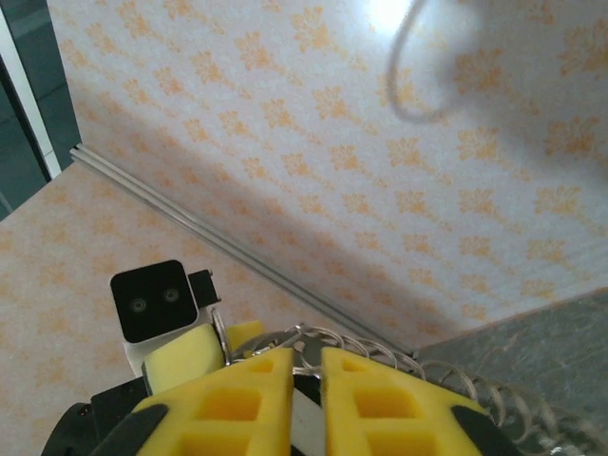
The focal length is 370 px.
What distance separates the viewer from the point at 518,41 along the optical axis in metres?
0.36

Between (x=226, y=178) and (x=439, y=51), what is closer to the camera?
(x=439, y=51)

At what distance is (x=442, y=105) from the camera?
1.445 feet

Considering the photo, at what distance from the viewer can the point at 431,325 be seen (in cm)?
80.4

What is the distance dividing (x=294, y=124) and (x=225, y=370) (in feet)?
1.68

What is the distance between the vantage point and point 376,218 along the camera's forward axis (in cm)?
63.5

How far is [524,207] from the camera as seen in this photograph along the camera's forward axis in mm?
491

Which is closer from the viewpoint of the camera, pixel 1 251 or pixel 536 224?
pixel 536 224

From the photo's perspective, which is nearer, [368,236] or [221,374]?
[221,374]

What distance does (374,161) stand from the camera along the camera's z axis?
1.786 ft

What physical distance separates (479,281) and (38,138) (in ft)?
8.77

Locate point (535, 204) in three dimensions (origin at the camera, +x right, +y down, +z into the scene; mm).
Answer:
(297, -26, 481)

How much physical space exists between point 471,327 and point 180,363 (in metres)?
0.73

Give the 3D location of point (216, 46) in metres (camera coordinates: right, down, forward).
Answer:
(-0.127, -0.249, 0.513)

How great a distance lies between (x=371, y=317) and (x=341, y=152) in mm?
486

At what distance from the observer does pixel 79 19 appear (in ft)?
1.92

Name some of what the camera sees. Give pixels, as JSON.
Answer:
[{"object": "beaded chain", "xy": [480, 385]}, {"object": "pale strip", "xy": [304, 421]}]

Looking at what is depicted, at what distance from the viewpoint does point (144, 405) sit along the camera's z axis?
6.4 centimetres
